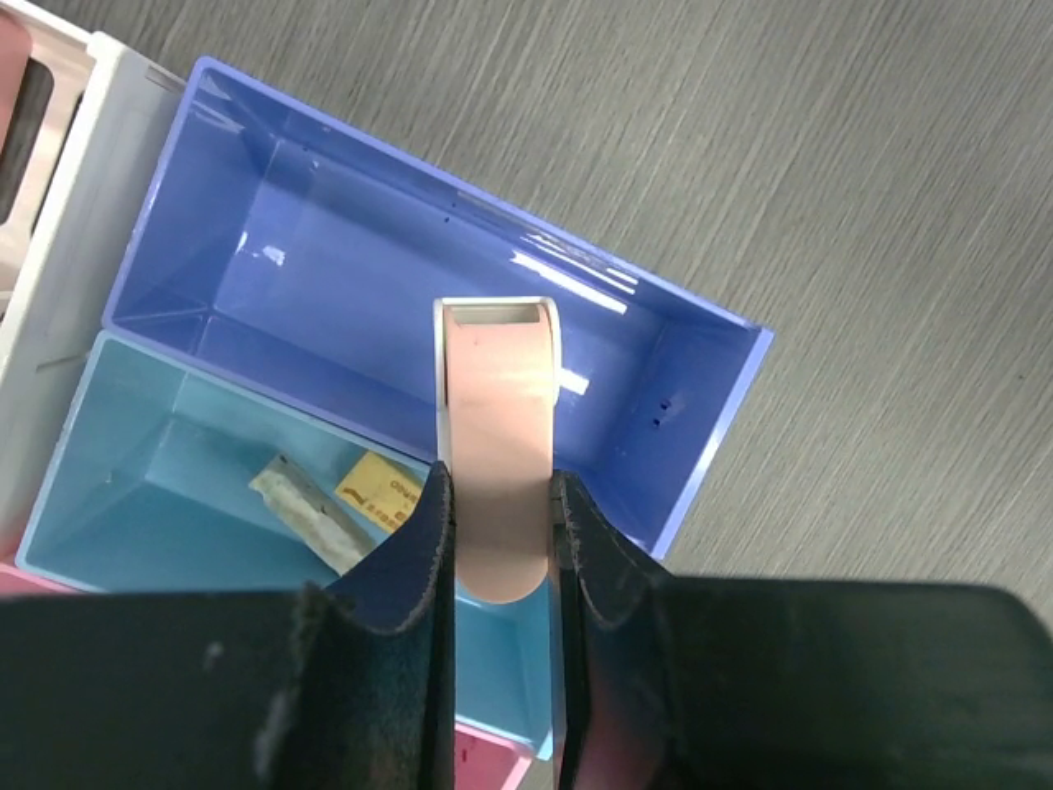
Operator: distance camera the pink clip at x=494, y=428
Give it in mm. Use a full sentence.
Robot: The z-distance from the camera to the pink clip at x=494, y=428 is 132 mm.
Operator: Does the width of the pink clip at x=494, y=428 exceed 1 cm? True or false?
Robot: True.
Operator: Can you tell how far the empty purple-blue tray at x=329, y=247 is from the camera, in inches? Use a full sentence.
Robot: Seen from the camera, the empty purple-blue tray at x=329, y=247 lies at a depth of 9.3 in.
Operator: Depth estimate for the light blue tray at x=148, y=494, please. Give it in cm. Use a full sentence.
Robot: The range from the camera to the light blue tray at x=148, y=494 is 23.6 cm.
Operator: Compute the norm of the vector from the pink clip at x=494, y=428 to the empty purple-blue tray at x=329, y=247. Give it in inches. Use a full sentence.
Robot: The distance of the pink clip at x=494, y=428 from the empty purple-blue tray at x=329, y=247 is about 5.4 in.
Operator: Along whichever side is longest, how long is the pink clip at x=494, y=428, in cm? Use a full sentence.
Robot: The object referred to as the pink clip at x=494, y=428 is roughly 6.8 cm long.
